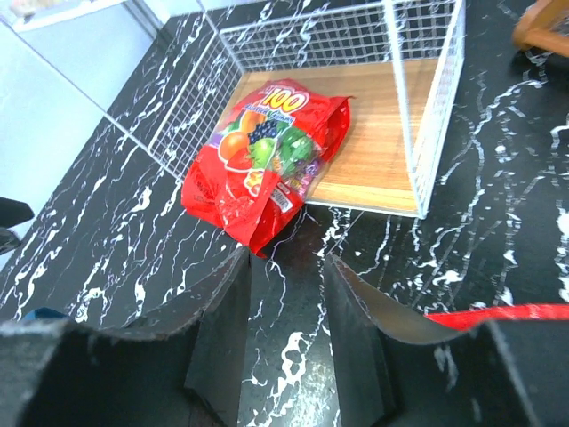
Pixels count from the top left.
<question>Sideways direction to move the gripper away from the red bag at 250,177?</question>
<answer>right</answer>
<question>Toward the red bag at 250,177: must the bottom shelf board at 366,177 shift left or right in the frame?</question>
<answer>left</answer>
